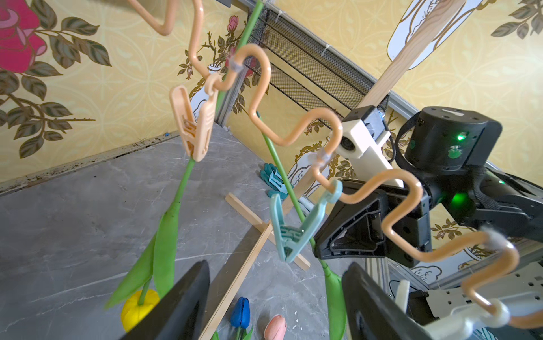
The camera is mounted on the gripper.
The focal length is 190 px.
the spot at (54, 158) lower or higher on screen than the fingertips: higher
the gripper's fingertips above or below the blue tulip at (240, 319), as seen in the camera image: above
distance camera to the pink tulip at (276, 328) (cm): 33.2
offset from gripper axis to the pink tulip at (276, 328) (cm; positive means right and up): 0.6, -30.3
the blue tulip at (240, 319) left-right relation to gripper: left
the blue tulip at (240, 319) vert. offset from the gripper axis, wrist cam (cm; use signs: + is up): -27.0
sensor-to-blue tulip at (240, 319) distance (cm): 31.6
